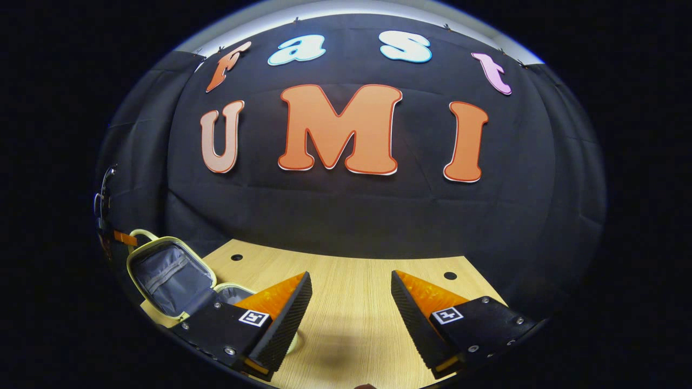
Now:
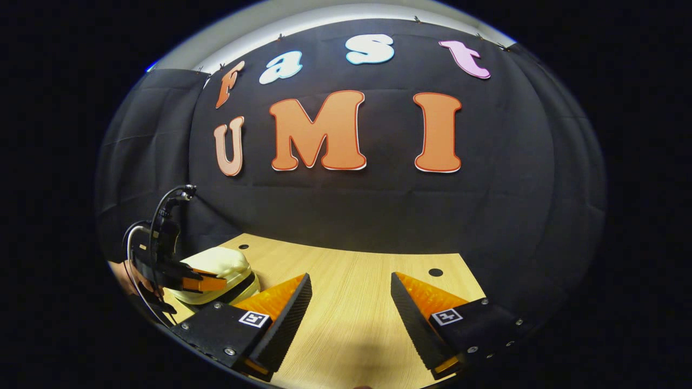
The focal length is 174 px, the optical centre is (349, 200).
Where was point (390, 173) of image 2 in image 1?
[418, 181]
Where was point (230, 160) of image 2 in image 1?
[220, 153]
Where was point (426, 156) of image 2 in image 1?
[454, 165]
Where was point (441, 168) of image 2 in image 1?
[465, 177]
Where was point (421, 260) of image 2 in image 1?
[433, 264]
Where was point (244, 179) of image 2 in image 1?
[237, 178]
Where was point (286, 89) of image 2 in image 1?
[304, 74]
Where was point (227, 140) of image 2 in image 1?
[217, 129]
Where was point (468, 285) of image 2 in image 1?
[480, 286]
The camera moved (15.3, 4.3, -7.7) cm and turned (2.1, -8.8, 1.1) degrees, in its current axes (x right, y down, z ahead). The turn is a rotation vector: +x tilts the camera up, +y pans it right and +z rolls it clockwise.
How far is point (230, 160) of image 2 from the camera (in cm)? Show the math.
Match in image 1: (220, 153)
Lens distortion: too large to triangulate
Depth ≈ 64.7 cm
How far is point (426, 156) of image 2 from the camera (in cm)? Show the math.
Match in image 1: (454, 165)
Lens distortion: too large to triangulate
Depth ≈ 49.4 cm
